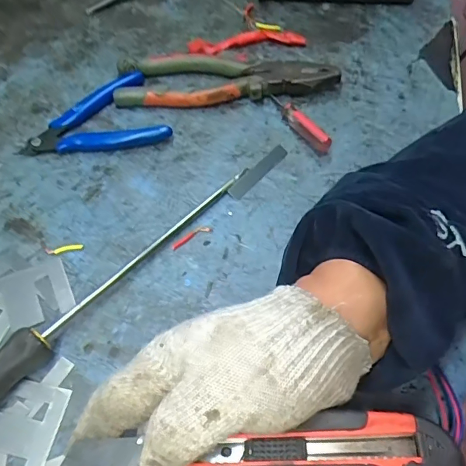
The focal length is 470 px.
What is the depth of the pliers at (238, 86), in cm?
41.2
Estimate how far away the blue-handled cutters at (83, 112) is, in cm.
39.1
